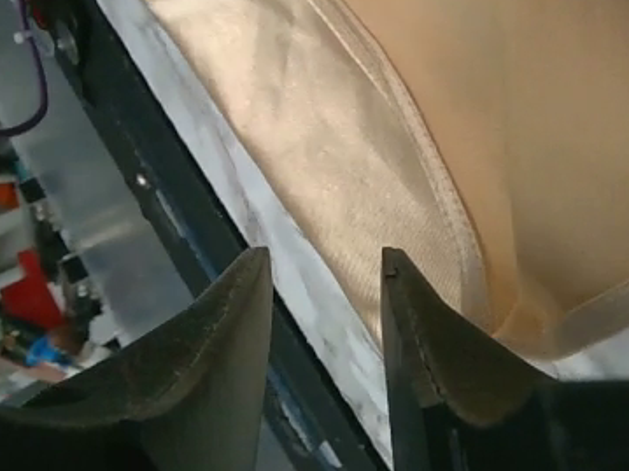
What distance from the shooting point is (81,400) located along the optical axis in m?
0.074

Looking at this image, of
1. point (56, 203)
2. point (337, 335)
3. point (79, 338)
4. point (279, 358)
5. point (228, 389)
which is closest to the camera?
point (228, 389)

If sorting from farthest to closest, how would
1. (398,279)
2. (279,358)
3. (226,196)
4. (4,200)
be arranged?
(4,200), (279,358), (226,196), (398,279)

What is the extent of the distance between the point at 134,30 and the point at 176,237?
0.464 ft

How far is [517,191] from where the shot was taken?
13.1cm

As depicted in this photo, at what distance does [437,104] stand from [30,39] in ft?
1.551

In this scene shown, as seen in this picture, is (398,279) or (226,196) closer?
(398,279)

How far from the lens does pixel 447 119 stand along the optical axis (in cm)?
16.9

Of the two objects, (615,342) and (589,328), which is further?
(615,342)

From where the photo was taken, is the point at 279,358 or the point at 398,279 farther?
the point at 279,358

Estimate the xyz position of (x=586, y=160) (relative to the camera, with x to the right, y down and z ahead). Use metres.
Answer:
(0.048, -0.013, 0.119)

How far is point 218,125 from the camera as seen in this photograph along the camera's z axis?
318 millimetres

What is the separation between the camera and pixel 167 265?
1.685 ft

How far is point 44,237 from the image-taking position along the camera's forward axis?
96.8 centimetres

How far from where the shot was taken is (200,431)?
0.078 metres

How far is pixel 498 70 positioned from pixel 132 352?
9.9cm

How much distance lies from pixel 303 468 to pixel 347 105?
0.301 m

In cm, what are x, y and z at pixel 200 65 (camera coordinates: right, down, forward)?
(-4.1, -6.2, 24.9)

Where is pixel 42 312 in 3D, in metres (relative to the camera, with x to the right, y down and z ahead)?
(-0.411, 0.115, 1.080)

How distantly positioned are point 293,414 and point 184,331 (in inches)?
12.91

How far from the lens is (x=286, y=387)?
415 mm

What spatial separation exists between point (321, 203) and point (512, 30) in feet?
0.397

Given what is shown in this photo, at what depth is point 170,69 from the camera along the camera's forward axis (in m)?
0.336
